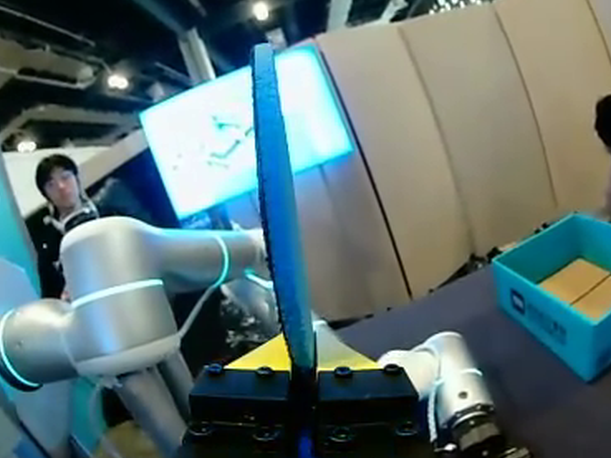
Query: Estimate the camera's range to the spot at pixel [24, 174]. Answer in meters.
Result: 2.285 m
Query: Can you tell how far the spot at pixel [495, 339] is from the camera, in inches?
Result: 26.9 in
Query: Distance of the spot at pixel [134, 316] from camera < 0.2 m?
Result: Nope
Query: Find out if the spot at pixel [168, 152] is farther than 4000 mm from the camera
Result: Nope
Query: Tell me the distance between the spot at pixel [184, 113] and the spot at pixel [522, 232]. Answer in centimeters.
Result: 247.1 cm
